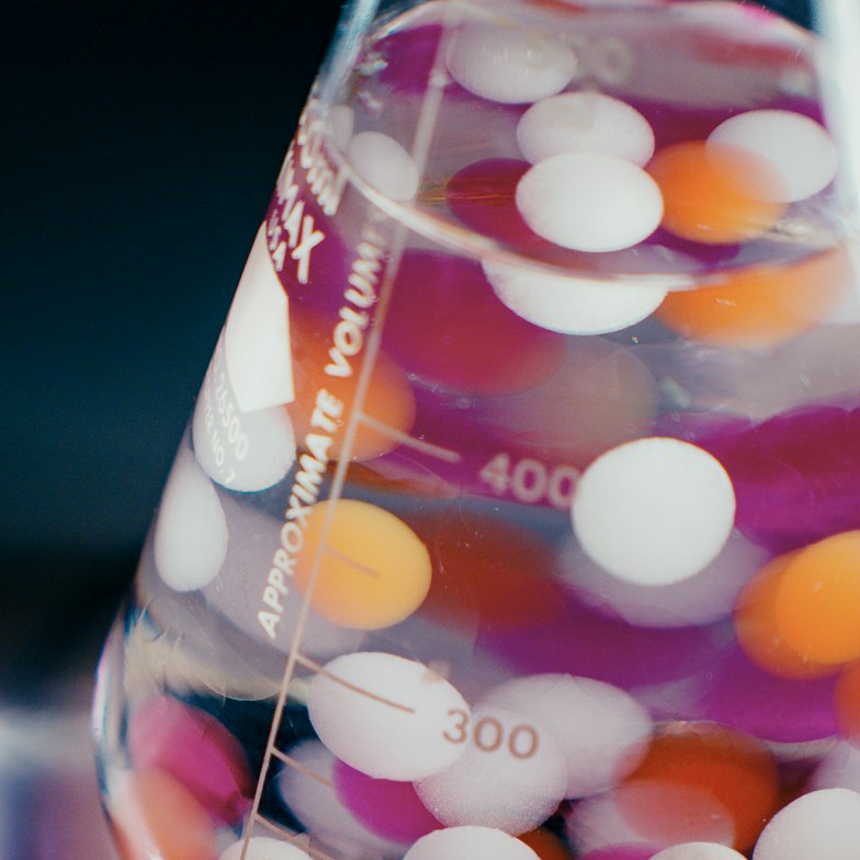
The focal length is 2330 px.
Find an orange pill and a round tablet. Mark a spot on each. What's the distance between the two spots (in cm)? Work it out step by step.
Orange pill: pixel (758, 303), depth ≈ 17.5 cm
Round tablet: pixel (576, 298), depth ≈ 17.3 cm
Offset in the image plane ≈ 1.4 cm
Depth offset = 17.5 - 17.3 = 0.2 cm
Total distance = √(offset in the image plane² + depth offset²) = √(1.4² + 0.2²) = 1.4 cm
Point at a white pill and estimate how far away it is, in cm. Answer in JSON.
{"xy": [666, 598], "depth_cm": 17.3}
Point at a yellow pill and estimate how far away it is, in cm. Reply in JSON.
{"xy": [362, 566], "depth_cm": 17.9}
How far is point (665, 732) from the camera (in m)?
0.176
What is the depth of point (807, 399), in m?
0.175
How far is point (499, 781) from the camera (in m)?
0.177
